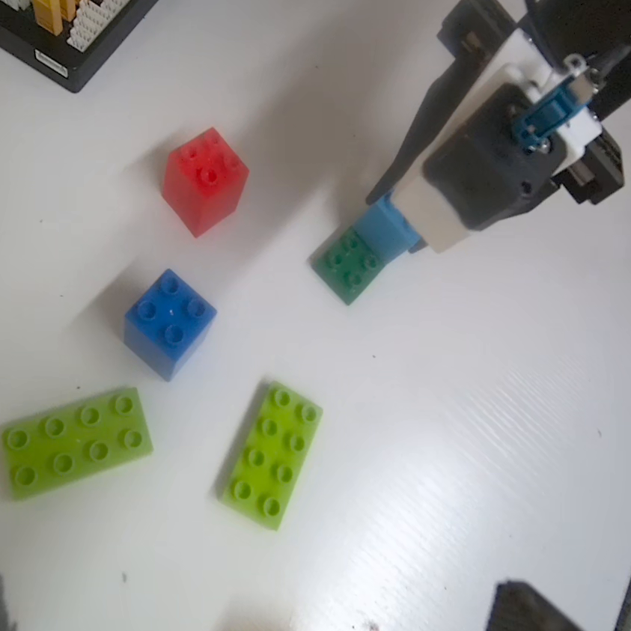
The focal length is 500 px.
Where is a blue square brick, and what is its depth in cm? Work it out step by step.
Pixel: (168, 319)
Edges: (139, 299), (194, 348)
Apparent size = √((194 - 139)² + (348 - 299)²) = 74 px
Actual size ≈ 3.3 cm
Distance = focal length × actual size / apparent size = 500 × 3.3 / 74 = 22.3 cm
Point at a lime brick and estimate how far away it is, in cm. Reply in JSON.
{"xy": [83, 439], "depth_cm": 23.1}
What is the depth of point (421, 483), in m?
0.28
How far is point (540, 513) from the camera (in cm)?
28.7
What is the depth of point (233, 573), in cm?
23.8
